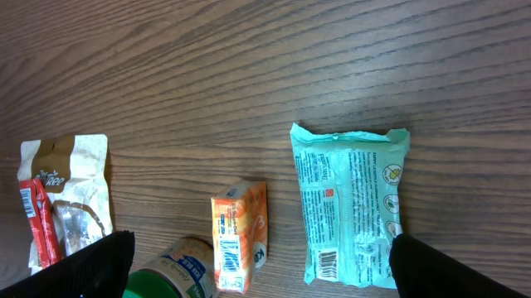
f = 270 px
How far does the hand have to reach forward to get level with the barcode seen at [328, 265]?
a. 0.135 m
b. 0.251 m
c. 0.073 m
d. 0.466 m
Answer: c.
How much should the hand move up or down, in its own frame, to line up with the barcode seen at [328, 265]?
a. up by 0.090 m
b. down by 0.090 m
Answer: b.
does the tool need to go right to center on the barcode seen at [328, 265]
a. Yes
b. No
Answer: a.
